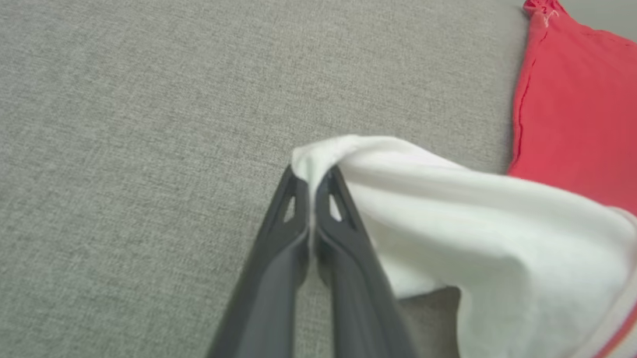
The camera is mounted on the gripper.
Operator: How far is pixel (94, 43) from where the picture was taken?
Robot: ~169 millimeters.
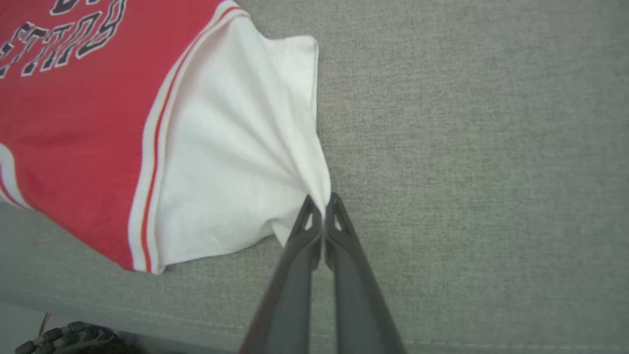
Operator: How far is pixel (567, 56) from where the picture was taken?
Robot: ~109 millimeters.
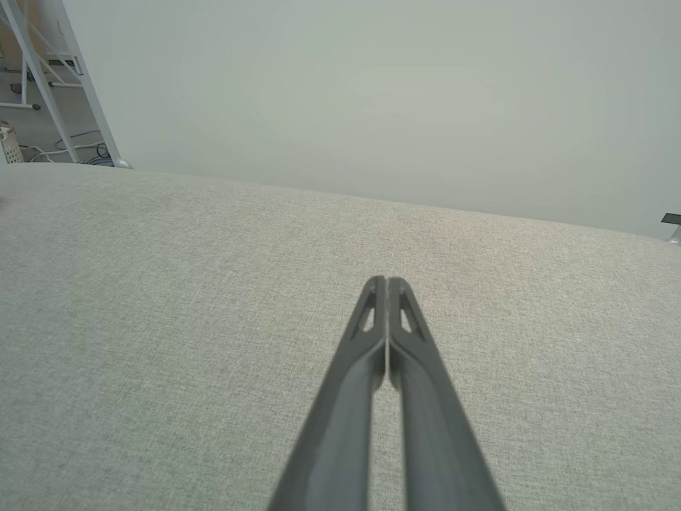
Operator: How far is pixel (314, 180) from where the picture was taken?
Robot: ~730 millimeters.
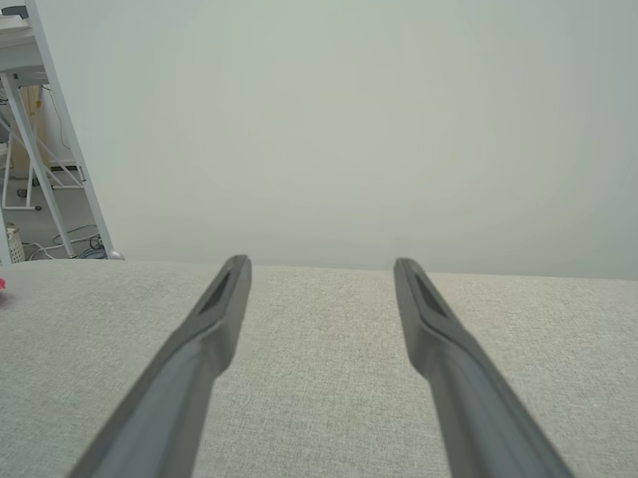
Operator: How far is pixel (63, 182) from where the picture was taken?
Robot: ~2667 millimeters.
